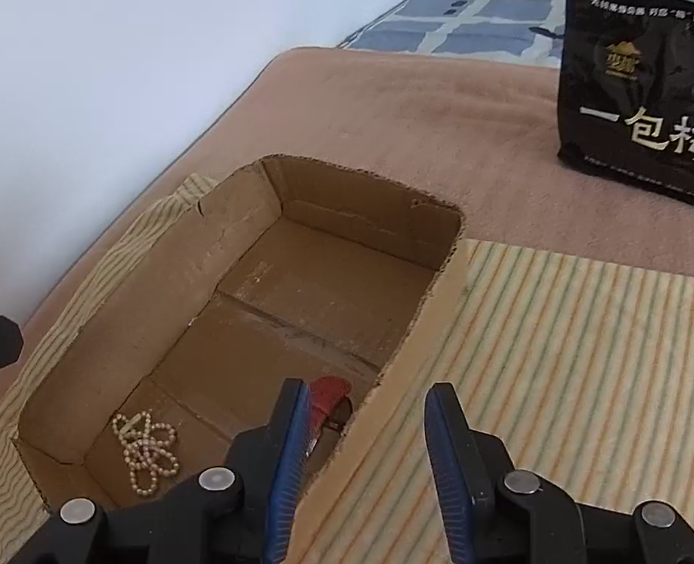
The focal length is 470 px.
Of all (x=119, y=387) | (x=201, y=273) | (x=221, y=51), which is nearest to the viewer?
(x=119, y=387)

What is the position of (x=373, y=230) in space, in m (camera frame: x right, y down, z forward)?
(0.018, -0.034, 0.308)

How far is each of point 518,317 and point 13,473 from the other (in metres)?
0.392

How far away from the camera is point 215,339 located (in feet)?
0.998

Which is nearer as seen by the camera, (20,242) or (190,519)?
(190,519)

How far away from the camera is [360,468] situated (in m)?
0.232

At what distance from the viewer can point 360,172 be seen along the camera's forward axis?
282 millimetres

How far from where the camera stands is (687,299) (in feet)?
0.776

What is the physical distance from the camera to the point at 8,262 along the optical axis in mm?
370

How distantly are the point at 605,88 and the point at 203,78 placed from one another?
432 millimetres

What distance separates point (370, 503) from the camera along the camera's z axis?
0.721 feet

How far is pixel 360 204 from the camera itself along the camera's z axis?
0.302 metres

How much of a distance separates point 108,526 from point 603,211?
0.345 m

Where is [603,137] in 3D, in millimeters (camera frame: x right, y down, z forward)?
(194, -108, 301)

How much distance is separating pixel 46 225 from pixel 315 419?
0.370 m

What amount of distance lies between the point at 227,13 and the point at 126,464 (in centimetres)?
50.2

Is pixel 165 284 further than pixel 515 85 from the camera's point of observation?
No

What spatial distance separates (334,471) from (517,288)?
0.538ft

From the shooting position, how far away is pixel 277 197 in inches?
13.78

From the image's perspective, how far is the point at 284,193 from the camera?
13.56 inches

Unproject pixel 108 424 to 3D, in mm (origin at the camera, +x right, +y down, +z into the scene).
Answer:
(-162, 97, 276)

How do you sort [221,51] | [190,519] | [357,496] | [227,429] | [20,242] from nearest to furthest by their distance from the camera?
[190,519]
[357,496]
[227,429]
[20,242]
[221,51]

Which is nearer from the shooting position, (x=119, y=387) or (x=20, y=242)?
(x=119, y=387)
